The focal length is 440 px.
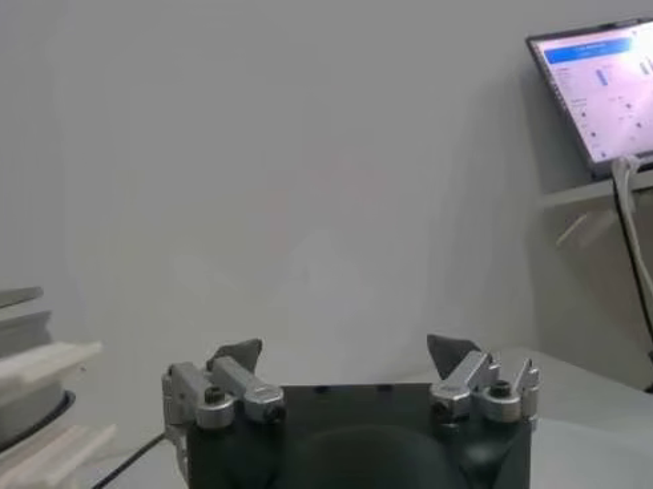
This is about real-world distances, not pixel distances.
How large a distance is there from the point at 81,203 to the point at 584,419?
26.73 inches

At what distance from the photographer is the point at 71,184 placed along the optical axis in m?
0.633

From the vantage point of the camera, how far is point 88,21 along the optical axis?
629 mm

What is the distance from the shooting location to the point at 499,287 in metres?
0.687

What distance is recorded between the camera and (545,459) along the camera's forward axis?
348 millimetres

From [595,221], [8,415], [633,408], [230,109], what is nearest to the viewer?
[8,415]

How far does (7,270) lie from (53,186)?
5.28 inches

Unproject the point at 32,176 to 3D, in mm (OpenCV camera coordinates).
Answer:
(-418, -97, 627)

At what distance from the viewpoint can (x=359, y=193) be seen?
66.8 centimetres

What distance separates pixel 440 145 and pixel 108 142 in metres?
0.495

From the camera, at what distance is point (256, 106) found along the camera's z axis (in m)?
0.653

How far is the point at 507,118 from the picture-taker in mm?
698

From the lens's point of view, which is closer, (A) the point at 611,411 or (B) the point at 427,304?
(A) the point at 611,411

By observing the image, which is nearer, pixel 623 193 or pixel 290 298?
pixel 623 193

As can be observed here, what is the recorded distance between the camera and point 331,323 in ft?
2.166

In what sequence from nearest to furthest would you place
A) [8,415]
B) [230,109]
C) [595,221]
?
[8,415], [595,221], [230,109]

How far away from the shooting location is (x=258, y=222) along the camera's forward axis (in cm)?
65.7

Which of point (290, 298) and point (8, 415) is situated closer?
point (8, 415)

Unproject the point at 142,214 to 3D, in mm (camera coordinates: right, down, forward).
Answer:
(-268, -43, 645)

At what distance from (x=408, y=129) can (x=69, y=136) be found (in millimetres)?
496

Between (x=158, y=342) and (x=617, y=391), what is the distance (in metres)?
0.580

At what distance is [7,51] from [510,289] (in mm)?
816

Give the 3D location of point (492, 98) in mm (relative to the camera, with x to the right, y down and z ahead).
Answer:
(265, -232, 696)
